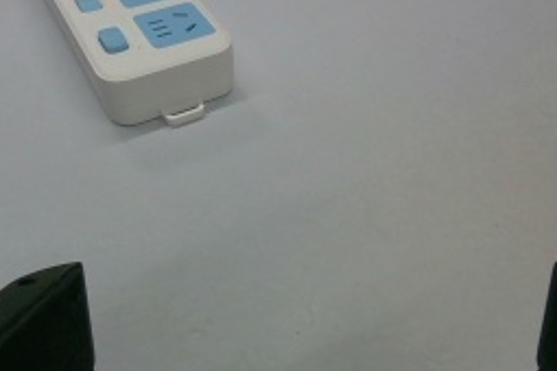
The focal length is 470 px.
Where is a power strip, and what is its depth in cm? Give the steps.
Pixel: (149, 42)
Opposite edges: (77, 54), (232, 54)
Apparent size = 232 - 77 = 155 px
Real size: about 7.8 cm
Depth = focal length * real size / apparent size = 470 * 7.8 / 155 = 23.7 cm
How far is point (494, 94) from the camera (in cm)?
27.2
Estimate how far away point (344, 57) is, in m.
0.29
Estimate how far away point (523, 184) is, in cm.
23.2
